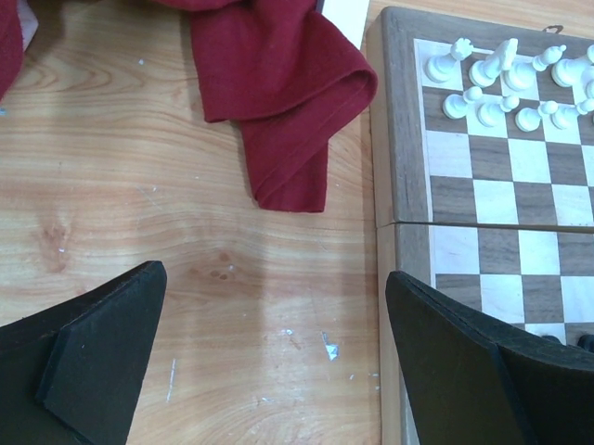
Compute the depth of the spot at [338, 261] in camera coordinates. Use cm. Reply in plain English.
Relative to the camera, the spot at [338, 261] sits at a depth of 25.2 centimeters.

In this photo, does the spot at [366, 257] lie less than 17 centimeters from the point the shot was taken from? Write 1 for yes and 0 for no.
0

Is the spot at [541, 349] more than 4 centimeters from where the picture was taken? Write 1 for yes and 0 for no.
1

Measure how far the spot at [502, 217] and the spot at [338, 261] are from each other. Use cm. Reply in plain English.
The distance separating the spot at [502, 217] and the spot at [338, 261] is roughly 10.7 centimeters.

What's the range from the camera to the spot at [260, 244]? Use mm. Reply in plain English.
The spot at [260, 244] sits 240 millimeters from the camera.

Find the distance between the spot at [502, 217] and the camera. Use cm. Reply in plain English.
The spot at [502, 217] has a depth from the camera of 25.7 centimeters.

